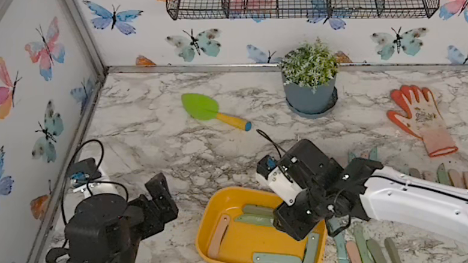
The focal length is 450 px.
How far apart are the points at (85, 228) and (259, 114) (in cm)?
66.7
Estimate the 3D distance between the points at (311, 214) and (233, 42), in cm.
64.0
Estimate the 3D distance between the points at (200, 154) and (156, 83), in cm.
27.5
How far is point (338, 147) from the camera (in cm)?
106.7
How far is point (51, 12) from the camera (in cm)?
107.1
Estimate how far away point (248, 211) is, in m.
0.95
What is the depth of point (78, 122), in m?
1.18
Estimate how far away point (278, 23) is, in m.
1.18
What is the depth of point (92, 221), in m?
0.51
